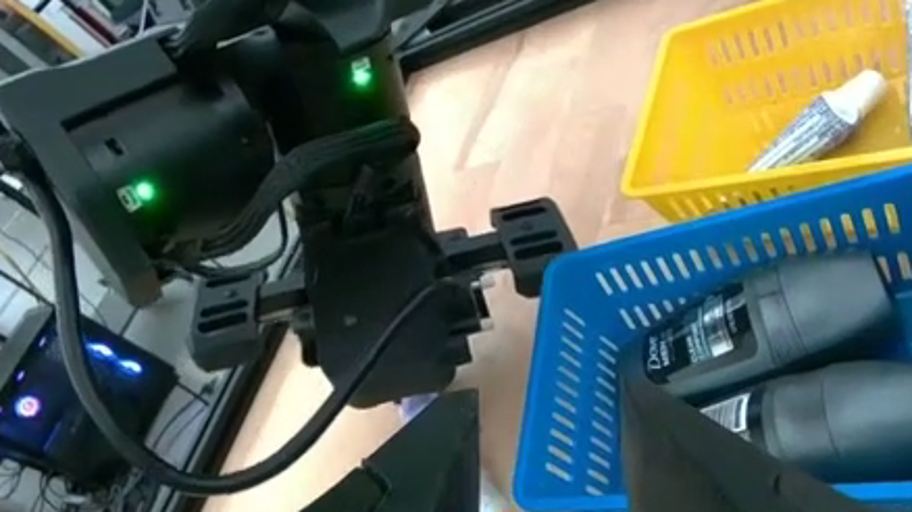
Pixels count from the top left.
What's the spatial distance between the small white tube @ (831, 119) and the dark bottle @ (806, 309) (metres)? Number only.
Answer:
0.114
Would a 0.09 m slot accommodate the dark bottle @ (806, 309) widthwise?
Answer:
yes
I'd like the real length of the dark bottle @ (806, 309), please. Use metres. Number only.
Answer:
0.090
